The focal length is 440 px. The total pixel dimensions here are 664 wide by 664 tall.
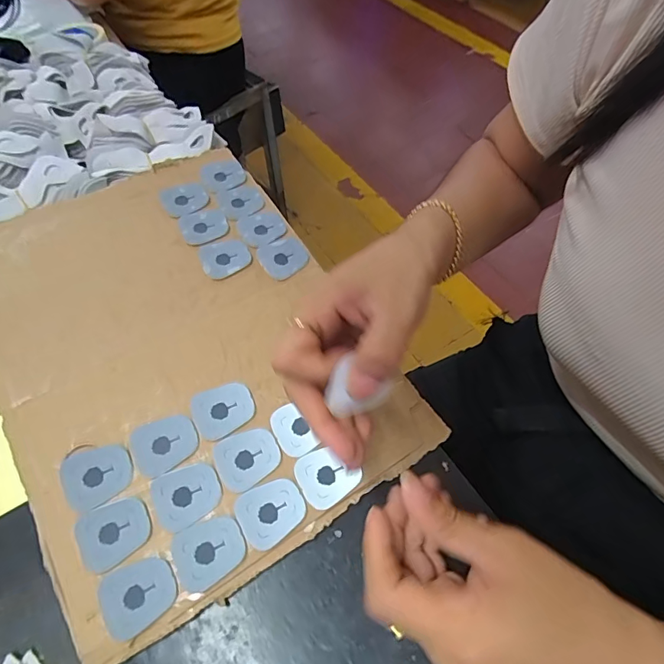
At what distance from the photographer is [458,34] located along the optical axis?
2230 mm

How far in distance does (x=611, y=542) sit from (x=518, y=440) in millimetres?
97

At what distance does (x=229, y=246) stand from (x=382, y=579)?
26.8 cm

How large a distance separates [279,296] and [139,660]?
23.8cm

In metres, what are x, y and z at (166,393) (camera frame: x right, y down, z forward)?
(-0.111, 0.042, 0.298)

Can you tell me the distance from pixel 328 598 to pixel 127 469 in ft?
0.466

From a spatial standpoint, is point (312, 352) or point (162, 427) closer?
point (312, 352)

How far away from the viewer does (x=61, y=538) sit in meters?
0.253

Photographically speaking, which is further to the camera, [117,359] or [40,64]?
[40,64]

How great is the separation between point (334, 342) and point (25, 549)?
0.743 feet

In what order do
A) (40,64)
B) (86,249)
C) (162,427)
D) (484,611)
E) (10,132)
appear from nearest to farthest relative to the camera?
(484,611) → (162,427) → (86,249) → (10,132) → (40,64)

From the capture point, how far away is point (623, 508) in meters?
0.337

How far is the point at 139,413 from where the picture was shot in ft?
0.953

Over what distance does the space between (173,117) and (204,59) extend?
560 mm

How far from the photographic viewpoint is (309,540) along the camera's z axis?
0.262 m

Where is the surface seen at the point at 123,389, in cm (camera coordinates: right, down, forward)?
(-13.9, 3.8, 29.8)

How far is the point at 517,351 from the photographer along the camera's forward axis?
495 mm

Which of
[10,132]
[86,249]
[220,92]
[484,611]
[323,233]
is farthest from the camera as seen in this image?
[323,233]

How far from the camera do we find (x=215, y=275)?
1.140 ft

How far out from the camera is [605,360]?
257 millimetres

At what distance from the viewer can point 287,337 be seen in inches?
8.58

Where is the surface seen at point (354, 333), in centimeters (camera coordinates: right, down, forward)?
(1.2, 0.1, 23.3)
